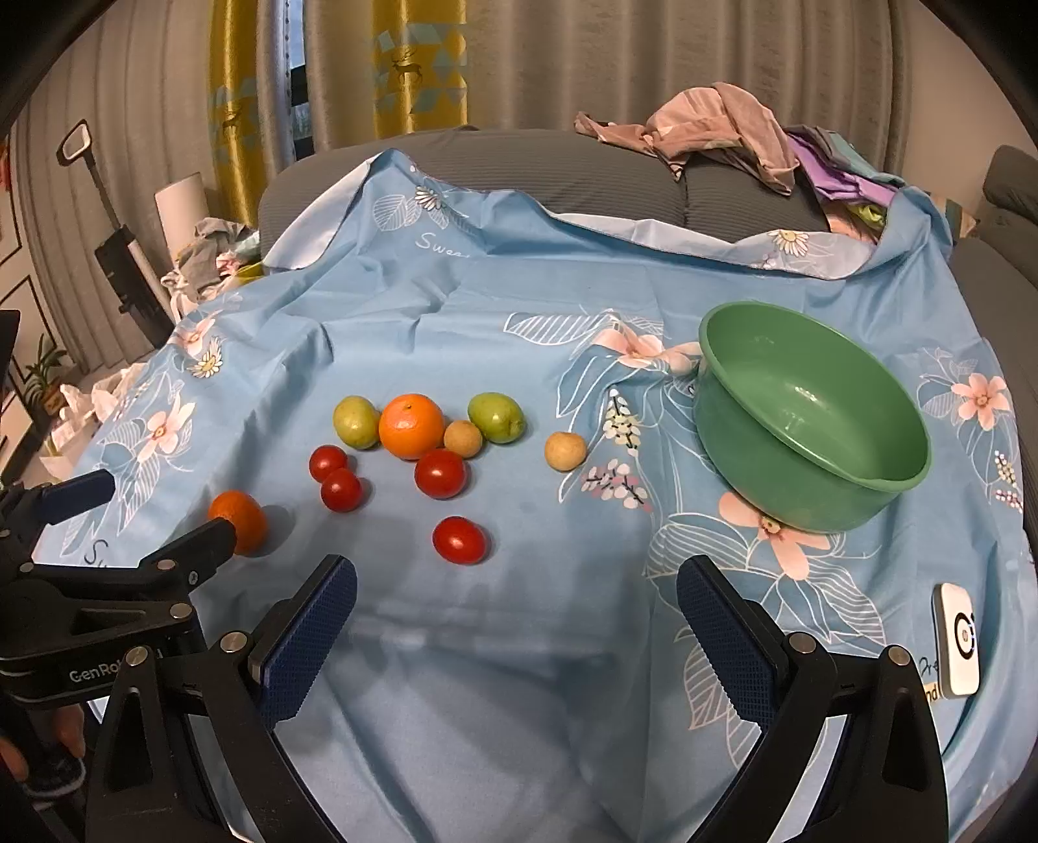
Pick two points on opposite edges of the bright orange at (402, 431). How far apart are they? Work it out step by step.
Real size: about 4.7 cm
Endpoints: (381, 444), (441, 409)
Size in the image = sqrt((441 - 381)^2 + (444 - 409)^2) = 69 px
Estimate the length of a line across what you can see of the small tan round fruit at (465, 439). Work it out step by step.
Real size: about 2.7 cm
Endpoints: (446, 429), (482, 448)
Size in the image = sqrt((482 - 446)^2 + (448 - 429)^2) = 41 px
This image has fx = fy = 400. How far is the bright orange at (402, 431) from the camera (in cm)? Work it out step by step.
Distance from the camera = focal length * real size / size in the image = 400 * 4.7 / 69 = 27.2 cm
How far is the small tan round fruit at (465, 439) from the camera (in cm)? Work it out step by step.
Distance from the camera = focal length * real size / size in the image = 400 * 2.7 / 41 = 26.3 cm
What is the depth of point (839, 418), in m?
0.273
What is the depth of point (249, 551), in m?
0.206
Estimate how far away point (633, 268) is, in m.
0.511
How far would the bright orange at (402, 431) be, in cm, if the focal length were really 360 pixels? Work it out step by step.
Distance from the camera = focal length * real size / size in the image = 360 * 4.7 / 69 = 24.5 cm
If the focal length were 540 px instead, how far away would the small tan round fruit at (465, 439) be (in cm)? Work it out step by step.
Distance from the camera = focal length * real size / size in the image = 540 * 2.7 / 41 = 35.6 cm
